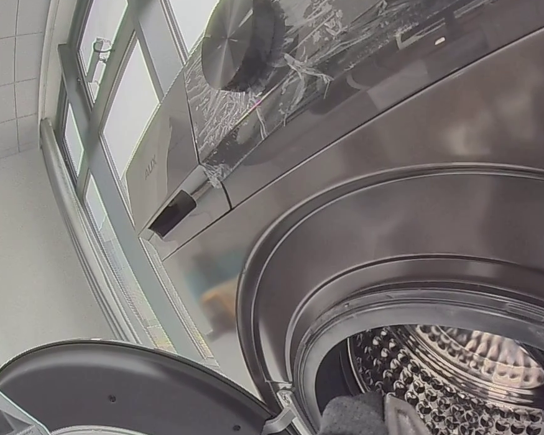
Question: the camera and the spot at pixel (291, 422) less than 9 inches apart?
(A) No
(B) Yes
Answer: (A)

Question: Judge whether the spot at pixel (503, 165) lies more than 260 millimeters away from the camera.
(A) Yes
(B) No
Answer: (B)

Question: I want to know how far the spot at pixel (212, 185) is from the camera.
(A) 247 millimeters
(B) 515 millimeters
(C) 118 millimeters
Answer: (A)

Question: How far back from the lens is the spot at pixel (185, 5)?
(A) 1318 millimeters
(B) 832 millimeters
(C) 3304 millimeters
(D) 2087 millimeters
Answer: (A)

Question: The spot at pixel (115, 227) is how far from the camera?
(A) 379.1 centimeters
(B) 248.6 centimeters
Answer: (B)

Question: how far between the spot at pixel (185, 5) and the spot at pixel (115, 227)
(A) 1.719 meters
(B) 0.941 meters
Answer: (A)

